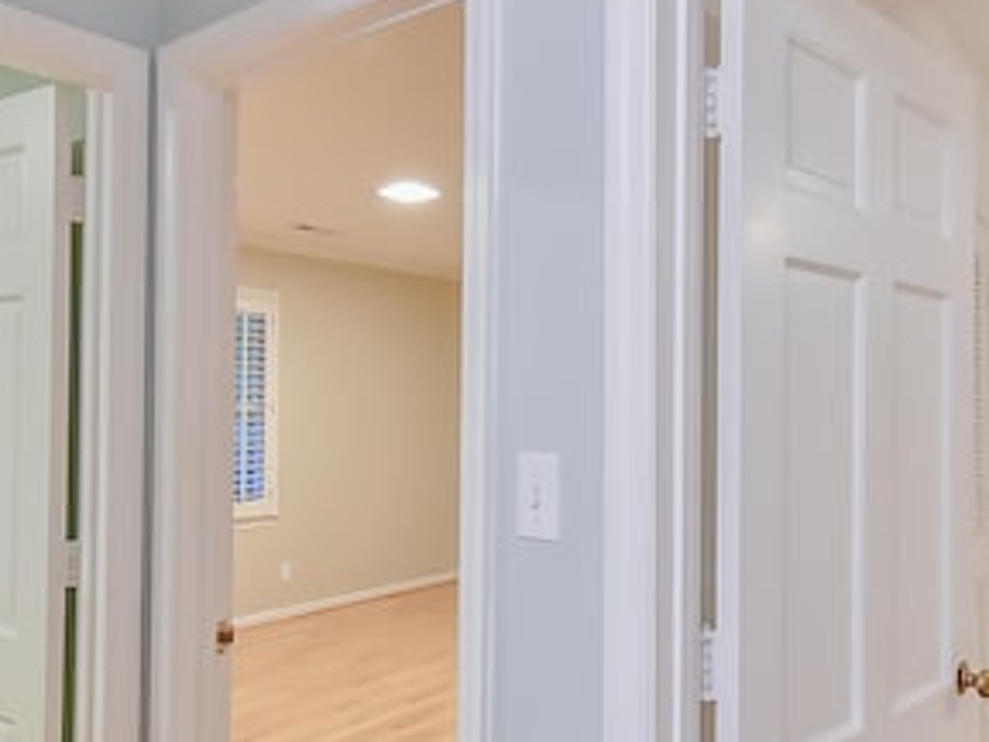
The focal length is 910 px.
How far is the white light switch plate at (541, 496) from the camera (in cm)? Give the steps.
Edges: (539, 451), (537, 541)
Actual size: about 11.9 cm
Size in the image = sqrt((539 - 537)^2 + (541 - 451)^2) = 90 px
Distance = focal length * actual size / size in the image = 910 * 11.9 / 90 = 120.3 cm
